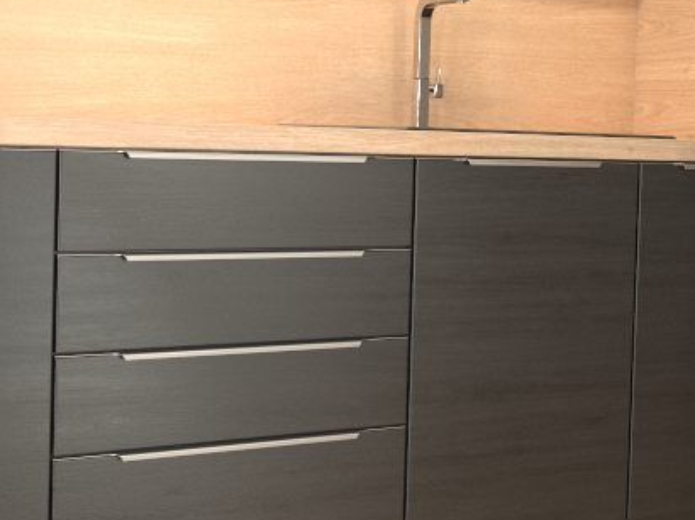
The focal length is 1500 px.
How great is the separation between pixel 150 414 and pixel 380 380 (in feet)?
1.35

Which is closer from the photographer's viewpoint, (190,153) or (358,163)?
(190,153)

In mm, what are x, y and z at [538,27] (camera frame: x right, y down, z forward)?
(435, -531, 3396)

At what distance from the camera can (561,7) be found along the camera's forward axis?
11.2ft

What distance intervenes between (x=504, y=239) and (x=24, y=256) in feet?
2.82

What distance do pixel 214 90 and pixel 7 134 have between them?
2.75 ft

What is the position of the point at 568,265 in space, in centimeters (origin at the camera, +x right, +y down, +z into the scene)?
(41, 1, 275)

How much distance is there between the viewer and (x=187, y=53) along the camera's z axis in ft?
9.81

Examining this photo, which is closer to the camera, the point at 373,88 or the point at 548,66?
the point at 373,88

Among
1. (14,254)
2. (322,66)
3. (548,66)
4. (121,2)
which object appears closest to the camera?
(14,254)

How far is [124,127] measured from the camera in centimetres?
232

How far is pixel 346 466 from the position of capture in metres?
2.56

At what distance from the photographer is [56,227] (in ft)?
7.51

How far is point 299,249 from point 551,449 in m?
0.64

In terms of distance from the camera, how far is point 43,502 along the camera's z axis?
7.57 feet

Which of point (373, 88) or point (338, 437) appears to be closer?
point (338, 437)

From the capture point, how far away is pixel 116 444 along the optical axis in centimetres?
236

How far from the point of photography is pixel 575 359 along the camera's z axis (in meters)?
2.78

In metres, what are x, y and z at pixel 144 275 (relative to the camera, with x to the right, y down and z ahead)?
(-0.31, 0.02, 2.35)

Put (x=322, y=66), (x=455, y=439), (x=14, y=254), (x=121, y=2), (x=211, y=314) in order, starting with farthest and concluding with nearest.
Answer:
(x=322, y=66) > (x=121, y=2) > (x=455, y=439) > (x=211, y=314) > (x=14, y=254)

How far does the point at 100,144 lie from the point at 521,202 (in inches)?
31.0

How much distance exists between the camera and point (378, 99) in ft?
10.5

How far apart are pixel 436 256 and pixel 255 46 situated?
2.32 ft
